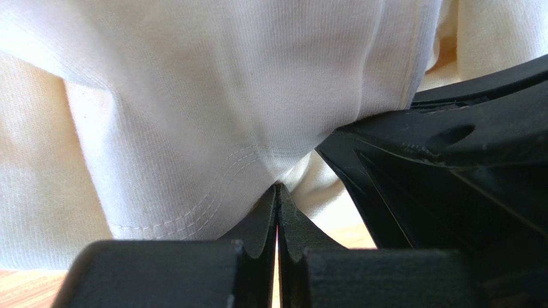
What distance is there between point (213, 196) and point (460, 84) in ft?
0.272

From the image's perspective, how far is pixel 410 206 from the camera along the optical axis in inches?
3.36

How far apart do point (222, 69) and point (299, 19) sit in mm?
26

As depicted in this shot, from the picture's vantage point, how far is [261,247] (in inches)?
2.86

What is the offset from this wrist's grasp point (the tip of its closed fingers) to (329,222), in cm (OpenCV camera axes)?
(3.6, 2.6, 4.3)

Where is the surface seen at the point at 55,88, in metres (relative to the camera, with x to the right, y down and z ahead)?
(-0.071, -0.022, 0.088)

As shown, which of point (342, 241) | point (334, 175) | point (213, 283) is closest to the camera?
point (213, 283)

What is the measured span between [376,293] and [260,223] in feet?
0.222

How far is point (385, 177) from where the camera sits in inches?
3.60

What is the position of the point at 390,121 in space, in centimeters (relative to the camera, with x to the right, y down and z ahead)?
(3.3, -1.1, 8.3)

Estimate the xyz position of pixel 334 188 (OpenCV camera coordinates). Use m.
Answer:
(0.035, 0.019, 0.170)

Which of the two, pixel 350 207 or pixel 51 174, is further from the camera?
pixel 350 207

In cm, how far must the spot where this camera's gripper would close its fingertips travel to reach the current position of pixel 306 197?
2.4

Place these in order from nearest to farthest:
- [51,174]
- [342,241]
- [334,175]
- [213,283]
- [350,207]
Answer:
1. [213,283]
2. [51,174]
3. [334,175]
4. [350,207]
5. [342,241]

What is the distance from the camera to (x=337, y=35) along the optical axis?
78 mm

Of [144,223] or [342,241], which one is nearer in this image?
[144,223]

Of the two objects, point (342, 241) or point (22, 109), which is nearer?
point (22, 109)

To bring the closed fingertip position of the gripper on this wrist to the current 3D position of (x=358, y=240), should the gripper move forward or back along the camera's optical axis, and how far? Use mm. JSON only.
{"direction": "forward", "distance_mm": 72}

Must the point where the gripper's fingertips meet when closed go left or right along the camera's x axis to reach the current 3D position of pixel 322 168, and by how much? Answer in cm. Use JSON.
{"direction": "right", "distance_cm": 2.6}

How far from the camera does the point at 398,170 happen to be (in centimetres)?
8.5

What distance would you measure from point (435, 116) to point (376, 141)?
16 mm

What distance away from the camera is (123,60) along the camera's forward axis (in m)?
0.071

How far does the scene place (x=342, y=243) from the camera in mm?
216

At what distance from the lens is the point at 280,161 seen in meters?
0.111

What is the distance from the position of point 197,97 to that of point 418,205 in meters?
0.075

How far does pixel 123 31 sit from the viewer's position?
7.1 centimetres
